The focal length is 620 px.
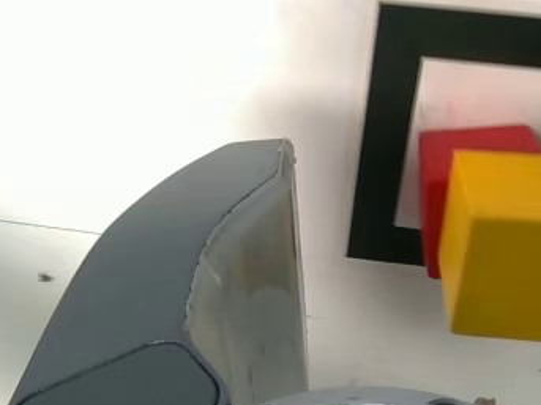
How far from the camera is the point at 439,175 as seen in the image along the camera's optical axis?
0.199m

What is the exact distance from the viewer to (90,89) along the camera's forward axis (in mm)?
241

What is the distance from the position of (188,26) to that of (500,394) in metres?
0.218

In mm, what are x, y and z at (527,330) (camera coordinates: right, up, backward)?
(73, -36, -172)

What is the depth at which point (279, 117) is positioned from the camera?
235 millimetres

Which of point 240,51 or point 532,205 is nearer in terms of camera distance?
point 532,205

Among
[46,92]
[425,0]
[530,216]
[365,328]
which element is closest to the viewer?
[530,216]

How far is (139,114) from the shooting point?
0.798ft

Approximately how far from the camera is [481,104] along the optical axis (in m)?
0.221

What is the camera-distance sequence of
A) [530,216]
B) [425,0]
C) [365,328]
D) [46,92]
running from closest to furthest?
[530,216]
[425,0]
[46,92]
[365,328]

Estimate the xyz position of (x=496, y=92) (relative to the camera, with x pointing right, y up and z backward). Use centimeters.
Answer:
(8.1, 4.0, -21.8)

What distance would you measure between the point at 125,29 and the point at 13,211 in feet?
0.341

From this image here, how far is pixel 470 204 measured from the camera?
0.536 ft

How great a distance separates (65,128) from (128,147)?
0.027 metres

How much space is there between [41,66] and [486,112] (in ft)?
0.555

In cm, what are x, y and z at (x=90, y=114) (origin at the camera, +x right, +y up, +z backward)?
(-7.1, 3.5, -24.6)

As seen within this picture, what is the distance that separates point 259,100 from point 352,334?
11.9 centimetres

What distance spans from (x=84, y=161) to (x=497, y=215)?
17.0 cm

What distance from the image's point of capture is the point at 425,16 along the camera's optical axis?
0.209 metres

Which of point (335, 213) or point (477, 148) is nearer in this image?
point (477, 148)

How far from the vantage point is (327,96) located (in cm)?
22.9

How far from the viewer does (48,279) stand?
293 mm
